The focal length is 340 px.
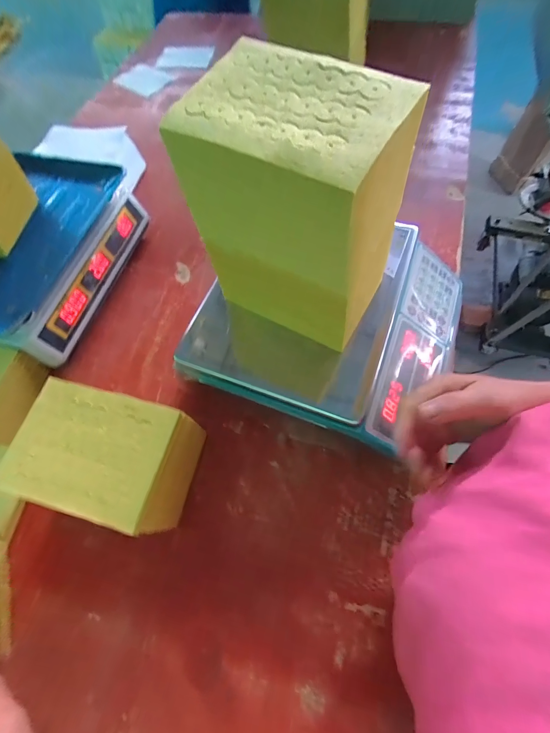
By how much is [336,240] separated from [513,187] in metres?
2.295

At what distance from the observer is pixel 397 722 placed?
0.324 m

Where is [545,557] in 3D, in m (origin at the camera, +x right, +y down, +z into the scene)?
(0.143, 0.101, 0.178)

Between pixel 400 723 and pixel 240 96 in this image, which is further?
pixel 400 723

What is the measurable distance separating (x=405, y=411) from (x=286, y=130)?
0.246m

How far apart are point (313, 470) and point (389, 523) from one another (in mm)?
106

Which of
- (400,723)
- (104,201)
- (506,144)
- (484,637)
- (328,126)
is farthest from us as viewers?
(506,144)

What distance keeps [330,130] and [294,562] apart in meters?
0.415

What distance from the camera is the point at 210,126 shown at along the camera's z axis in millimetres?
234

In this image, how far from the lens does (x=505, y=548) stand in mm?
202

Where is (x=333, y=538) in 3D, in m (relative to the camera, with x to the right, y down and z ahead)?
(0.069, 0.202, 0.397)

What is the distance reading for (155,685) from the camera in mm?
349

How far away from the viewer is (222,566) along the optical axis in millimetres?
392

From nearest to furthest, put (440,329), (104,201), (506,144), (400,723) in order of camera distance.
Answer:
(400,723) < (440,329) < (104,201) < (506,144)

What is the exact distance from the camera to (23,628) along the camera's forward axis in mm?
353

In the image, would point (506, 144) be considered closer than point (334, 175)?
No

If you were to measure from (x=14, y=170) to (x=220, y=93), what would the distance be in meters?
0.397

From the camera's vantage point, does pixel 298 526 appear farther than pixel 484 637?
Yes

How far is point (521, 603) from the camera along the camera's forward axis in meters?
0.177

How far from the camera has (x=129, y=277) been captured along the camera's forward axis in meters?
0.580

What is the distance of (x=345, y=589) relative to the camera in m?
0.373

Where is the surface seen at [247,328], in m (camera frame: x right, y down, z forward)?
(-0.035, -0.048, 0.435)

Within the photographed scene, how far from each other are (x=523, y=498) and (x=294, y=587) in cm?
27.0
